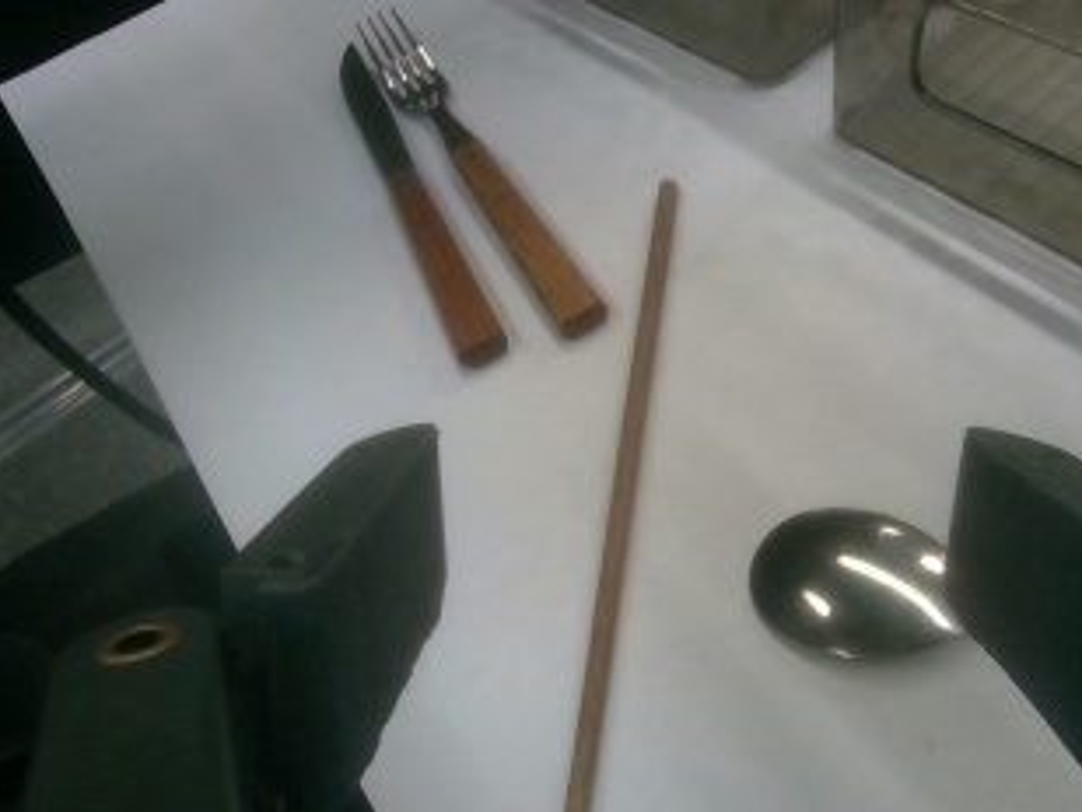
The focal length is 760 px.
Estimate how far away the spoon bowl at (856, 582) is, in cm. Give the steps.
Physical size ≈ 3.7 cm
Opposite edges: (856, 509), (856, 659)
Size in pixels = 659 - 509 = 150 px
Depth = focal length * physical size / size in pixels = 760 * 3.7 / 150 = 18.7 cm
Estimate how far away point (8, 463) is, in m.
1.130
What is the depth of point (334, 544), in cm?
7.1
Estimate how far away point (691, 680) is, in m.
0.180
